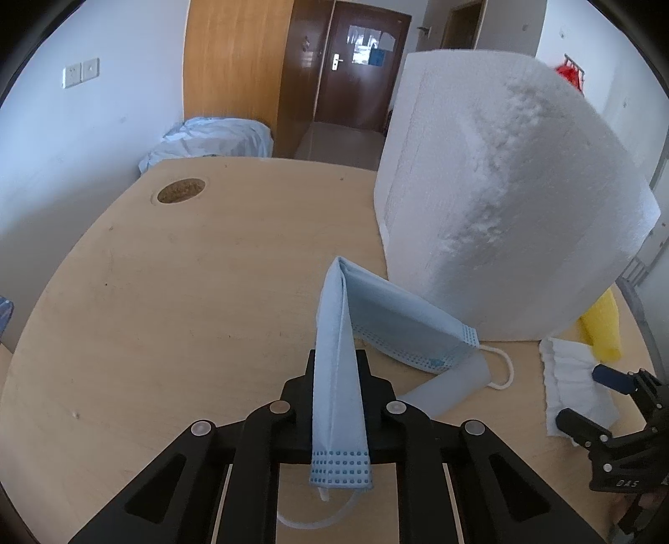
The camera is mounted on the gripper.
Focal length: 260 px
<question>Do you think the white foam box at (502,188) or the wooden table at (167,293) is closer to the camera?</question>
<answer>I'd say the white foam box.</answer>
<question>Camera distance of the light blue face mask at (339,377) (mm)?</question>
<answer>The light blue face mask at (339,377) sits about 78 millimetres away.</answer>
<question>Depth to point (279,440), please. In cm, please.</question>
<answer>The depth is 6.6 centimetres.</answer>
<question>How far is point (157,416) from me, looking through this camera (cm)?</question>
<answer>That's 9.8 centimetres.</answer>
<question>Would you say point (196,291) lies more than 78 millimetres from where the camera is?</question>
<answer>yes</answer>
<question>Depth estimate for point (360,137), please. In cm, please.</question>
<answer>It's roughly 291.6 centimetres from the lens.</answer>
